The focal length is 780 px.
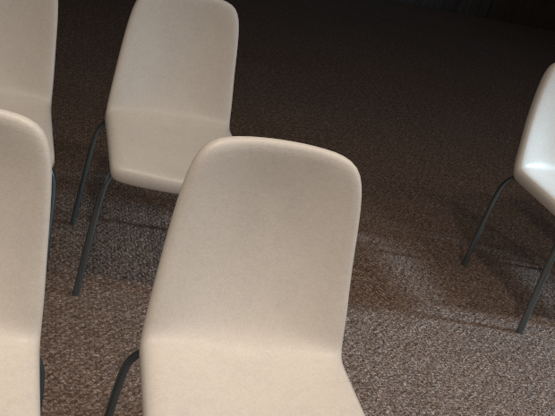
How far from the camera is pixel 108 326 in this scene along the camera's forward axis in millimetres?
2396

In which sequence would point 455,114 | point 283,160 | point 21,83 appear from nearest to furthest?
point 283,160
point 21,83
point 455,114

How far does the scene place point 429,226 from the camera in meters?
3.57

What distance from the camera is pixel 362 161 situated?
404 centimetres

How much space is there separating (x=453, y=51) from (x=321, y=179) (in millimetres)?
5451

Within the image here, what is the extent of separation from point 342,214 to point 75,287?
1112 millimetres

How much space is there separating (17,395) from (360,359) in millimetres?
1391

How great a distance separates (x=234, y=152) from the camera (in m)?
1.57

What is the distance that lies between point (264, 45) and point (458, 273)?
2737 millimetres

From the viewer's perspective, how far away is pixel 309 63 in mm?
5365

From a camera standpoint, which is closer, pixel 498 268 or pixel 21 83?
pixel 21 83

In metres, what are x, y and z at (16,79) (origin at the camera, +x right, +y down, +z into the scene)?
(-0.85, -0.41, 2.49)

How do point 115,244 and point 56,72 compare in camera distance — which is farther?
point 56,72

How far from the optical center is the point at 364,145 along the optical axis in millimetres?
4246

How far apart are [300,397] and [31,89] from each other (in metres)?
1.42

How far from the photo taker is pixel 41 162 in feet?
4.70

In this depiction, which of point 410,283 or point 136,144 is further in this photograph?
point 410,283

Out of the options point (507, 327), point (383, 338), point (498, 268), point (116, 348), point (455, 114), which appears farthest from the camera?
point (455, 114)

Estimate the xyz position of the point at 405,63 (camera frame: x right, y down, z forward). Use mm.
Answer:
(974, -1094, 5979)

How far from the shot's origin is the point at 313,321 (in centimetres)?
175

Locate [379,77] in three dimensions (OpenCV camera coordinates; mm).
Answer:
(711, -909, 5478)

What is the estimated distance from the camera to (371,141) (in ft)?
14.2

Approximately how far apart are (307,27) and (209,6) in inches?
149
